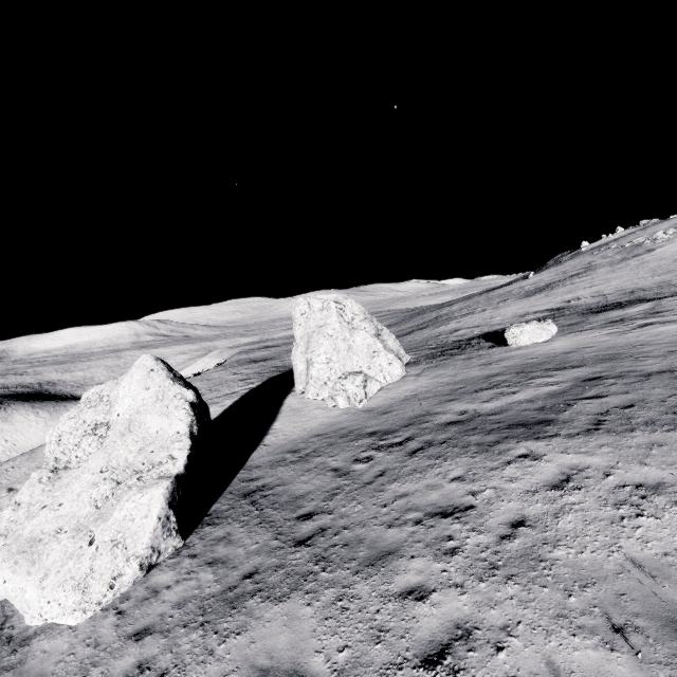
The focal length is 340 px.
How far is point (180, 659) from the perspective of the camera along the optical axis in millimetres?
6164

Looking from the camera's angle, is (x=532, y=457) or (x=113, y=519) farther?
(x=113, y=519)

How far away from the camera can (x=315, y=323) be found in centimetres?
1952

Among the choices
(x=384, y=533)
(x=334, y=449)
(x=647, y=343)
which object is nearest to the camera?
(x=384, y=533)

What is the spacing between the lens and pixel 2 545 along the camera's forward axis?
9102 millimetres

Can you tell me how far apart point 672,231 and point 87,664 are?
64.1 metres

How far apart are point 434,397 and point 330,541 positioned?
28.0 ft

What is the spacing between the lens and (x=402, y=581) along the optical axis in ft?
20.2

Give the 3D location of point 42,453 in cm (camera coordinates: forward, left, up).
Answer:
(3206, 2800, -1087)

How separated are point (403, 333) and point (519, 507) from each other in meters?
34.3

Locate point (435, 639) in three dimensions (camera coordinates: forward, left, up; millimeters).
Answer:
(5023, -1436, -4466)

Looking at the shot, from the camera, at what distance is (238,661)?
18.9 feet

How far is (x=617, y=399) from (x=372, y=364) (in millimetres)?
10516

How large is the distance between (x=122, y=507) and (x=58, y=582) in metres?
1.89

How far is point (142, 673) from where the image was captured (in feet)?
20.2

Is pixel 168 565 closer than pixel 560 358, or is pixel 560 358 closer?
pixel 168 565

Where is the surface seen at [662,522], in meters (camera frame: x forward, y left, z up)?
(5.58, -5.35, -3.03)

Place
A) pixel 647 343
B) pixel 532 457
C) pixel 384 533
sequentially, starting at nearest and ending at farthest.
pixel 384 533, pixel 532 457, pixel 647 343

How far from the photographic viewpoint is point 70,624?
26.3ft

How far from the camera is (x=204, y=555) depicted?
29.6 feet

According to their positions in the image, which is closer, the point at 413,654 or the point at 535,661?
the point at 535,661

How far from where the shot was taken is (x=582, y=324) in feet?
67.7

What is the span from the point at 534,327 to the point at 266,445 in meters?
15.8
